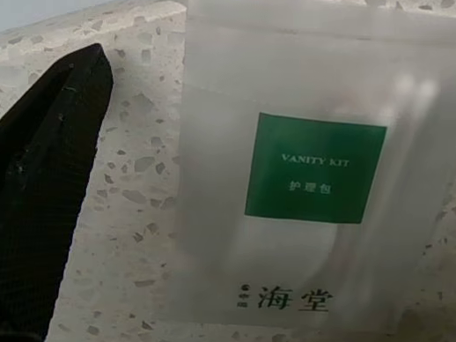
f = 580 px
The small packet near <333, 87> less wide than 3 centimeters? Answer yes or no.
no

